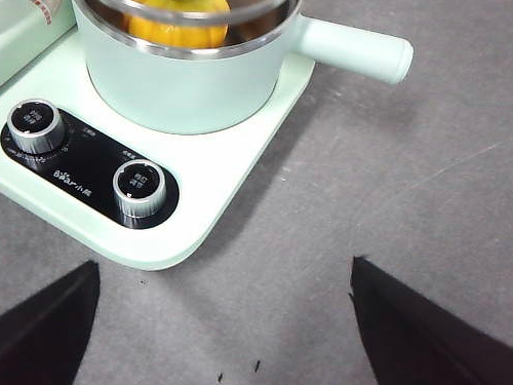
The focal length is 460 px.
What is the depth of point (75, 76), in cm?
35.9
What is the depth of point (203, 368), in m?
0.311
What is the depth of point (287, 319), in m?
0.334
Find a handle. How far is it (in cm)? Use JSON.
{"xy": [373, 54], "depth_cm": 31.6}
